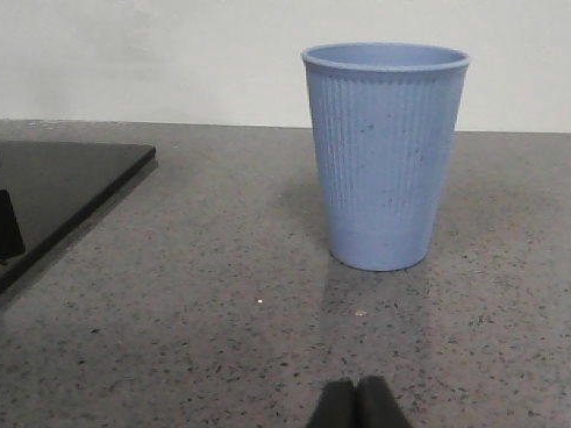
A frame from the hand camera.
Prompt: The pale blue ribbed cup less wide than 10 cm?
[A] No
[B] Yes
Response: [B] Yes

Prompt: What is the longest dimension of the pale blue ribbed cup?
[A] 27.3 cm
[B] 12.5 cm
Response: [B] 12.5 cm

